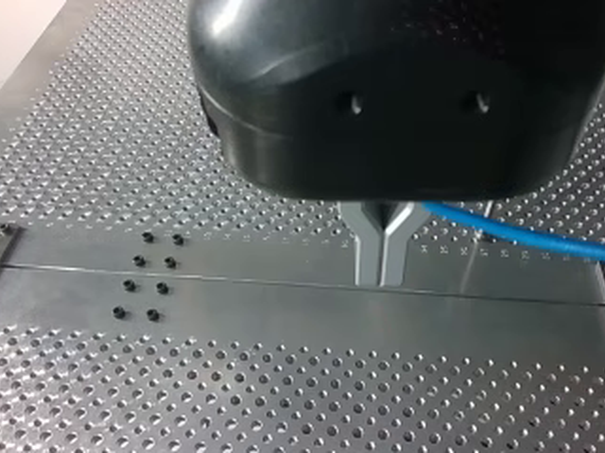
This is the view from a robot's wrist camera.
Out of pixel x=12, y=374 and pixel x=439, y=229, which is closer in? pixel x=12, y=374
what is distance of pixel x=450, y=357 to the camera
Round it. 49 cm
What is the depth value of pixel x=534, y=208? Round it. 60 cm
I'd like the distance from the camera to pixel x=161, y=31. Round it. 85 cm
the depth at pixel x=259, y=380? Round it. 48 cm
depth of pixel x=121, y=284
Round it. 55 cm
